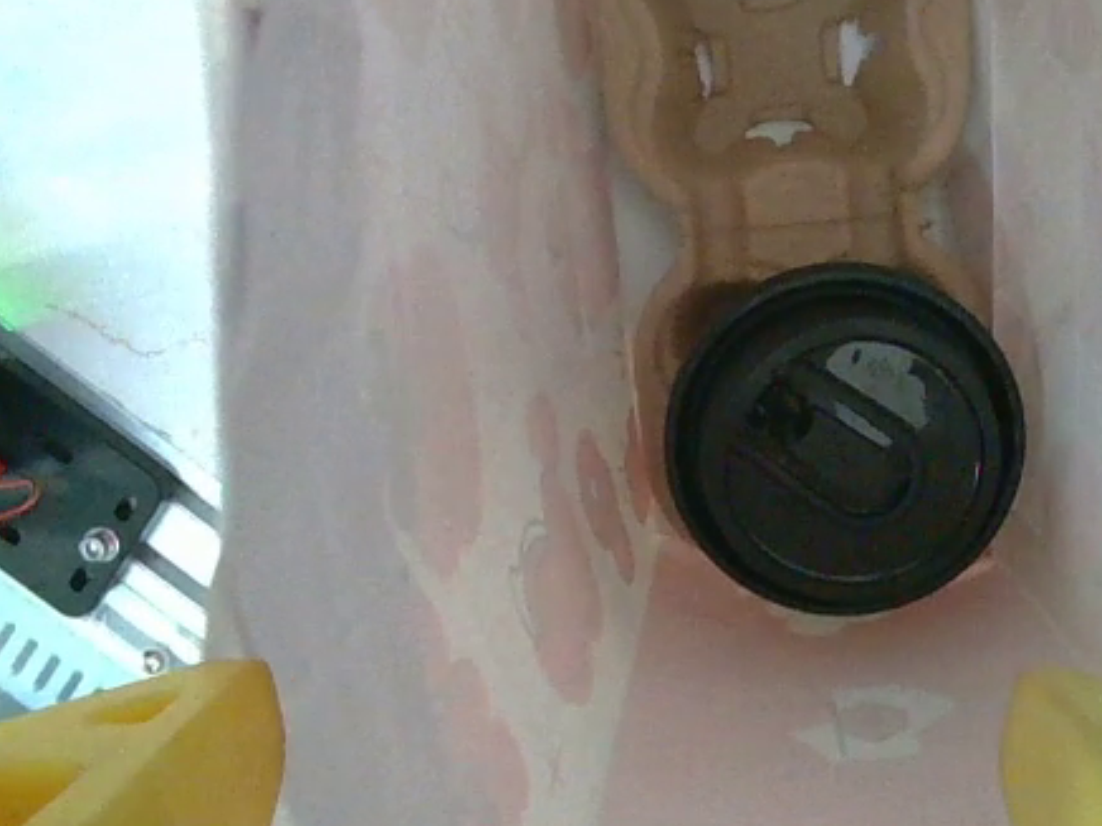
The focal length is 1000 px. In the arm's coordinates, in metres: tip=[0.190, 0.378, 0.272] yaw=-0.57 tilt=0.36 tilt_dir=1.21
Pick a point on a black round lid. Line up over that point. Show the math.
Black round lid: at (845, 415)
Spot straight below the gripper: (687, 427)
Offset right in the image ≈ 0.036 m
Offset up in the image ≈ 0.004 m
Image right, in the arm's axes = (cos(yaw), sin(yaw)) = (cos(-0.57), sin(-0.57)) = (0.842, -0.540)
Image up, in the arm's axes = (-sin(yaw), cos(yaw)) = (0.540, 0.842)
Move = offset right × image right + offset up × image up = 0.036 × (0.842, -0.540) + 0.004 × (0.540, 0.842) = (0.032, -0.016) m
New position = tip + move = (0.190, 0.378) + (0.032, -0.016) = (0.222, 0.362) m
Distance to move = √(0.032² + (-0.016)²) = 0.036 m
Lined up already (within 0.02 m)? 0.036 ≥ 0.02, so no
